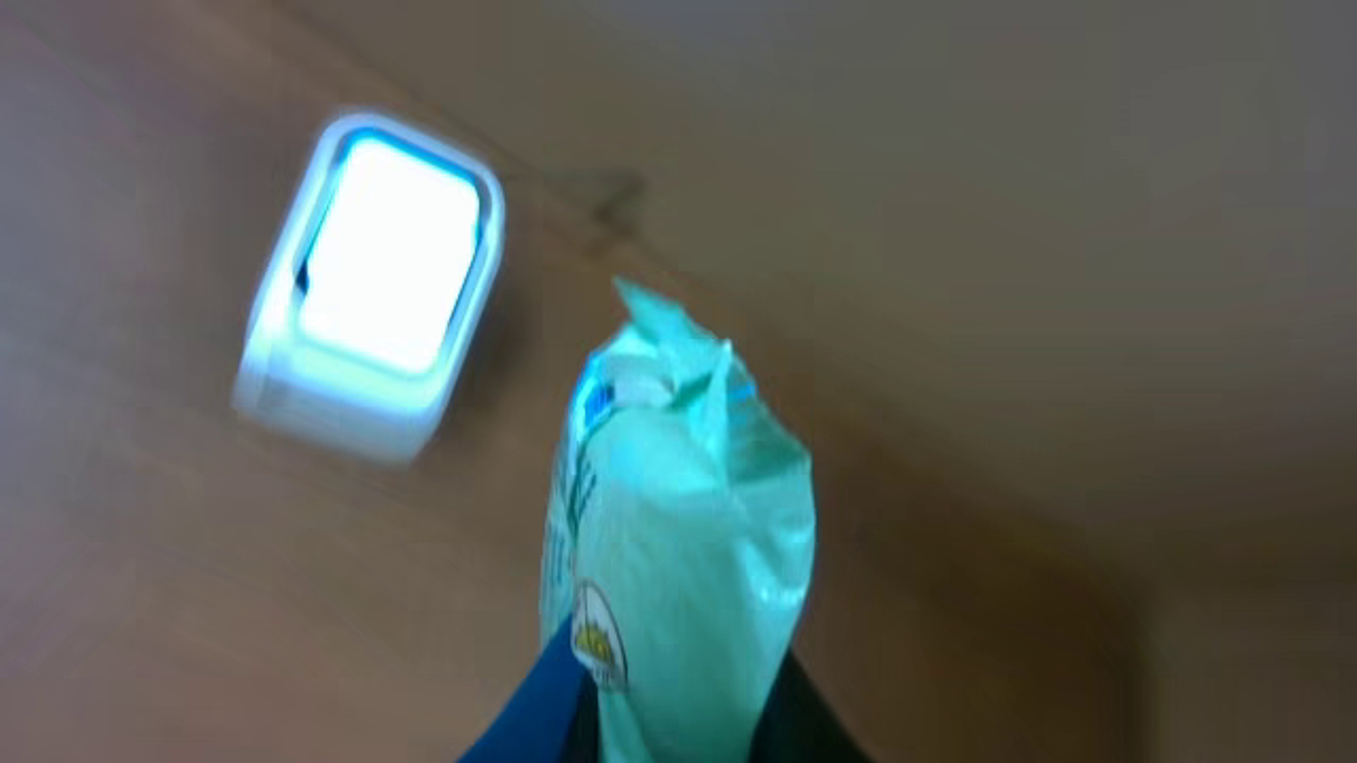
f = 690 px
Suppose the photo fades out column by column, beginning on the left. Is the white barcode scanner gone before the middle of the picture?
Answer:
yes
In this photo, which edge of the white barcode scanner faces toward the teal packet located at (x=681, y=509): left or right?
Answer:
right
